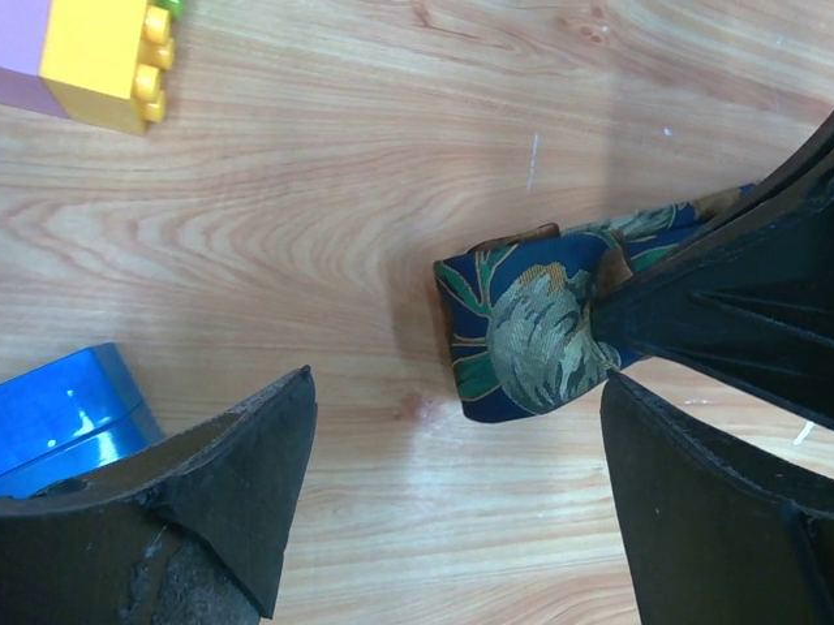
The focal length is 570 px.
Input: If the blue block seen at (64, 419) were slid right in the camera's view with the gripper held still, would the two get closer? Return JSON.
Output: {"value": "yes"}
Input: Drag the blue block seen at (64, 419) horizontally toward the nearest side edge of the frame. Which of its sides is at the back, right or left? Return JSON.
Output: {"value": "right"}
